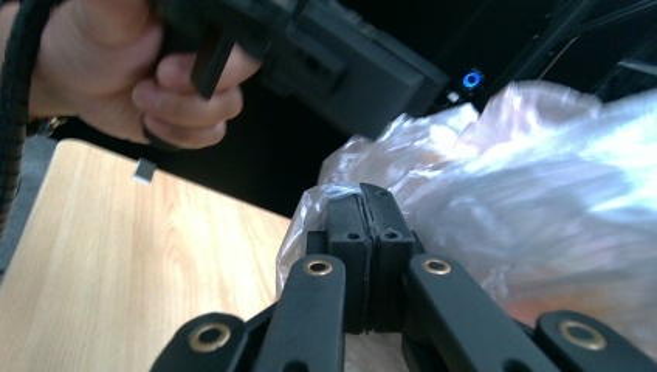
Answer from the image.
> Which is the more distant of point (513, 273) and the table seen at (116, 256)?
The table seen at (116, 256)
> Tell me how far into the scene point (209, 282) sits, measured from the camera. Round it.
36 centimeters
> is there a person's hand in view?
Yes, a hand is visible at the upper left.
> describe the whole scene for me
A black gripper is in the foreground with its jaws against crinkly clear plastic that fills much of the right side. Behind it, a hand holds a black device above a light wood-look surface. The background is mostly dark, with a small blue light glowing near the top.
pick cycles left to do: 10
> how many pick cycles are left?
There are 10 pick cycles left.
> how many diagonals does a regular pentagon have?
A regular pentagon has five diagonals.
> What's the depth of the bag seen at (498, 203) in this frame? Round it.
10 centimeters
